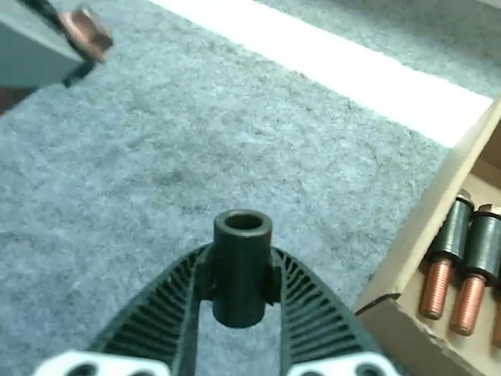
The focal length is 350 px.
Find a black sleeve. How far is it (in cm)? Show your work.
Pixel: (241, 262)
Endpoints: (240, 209), (242, 327)
Span in pixels = sqrt((242 - 240)^2 + (327 - 209)^2) = 118 px
Real span: about 3.8 cm
Distance = focal length * real span / span in pixels = 350 * 3.8 / 118 = 11.3 cm
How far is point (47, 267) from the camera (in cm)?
17.0
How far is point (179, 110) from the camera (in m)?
0.230
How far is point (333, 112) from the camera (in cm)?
24.6
